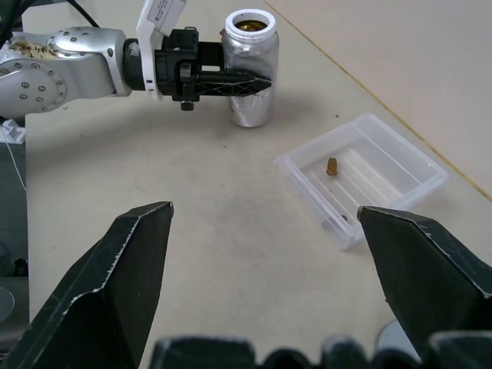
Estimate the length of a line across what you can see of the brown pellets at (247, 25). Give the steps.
Real span: about 2.9 cm
Endpoints: (235, 25), (266, 25)
Span in the image = 266 - 235 = 31 px
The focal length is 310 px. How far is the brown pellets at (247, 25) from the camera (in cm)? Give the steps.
Depth = focal length * real span / span in the image = 310 * 2.9 / 31 = 29.0 cm
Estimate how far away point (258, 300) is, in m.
0.235
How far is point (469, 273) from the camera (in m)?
0.061
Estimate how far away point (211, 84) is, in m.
0.289
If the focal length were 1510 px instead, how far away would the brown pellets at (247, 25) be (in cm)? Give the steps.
Depth = focal length * real span / span in the image = 1510 * 2.9 / 31 = 141.3 cm
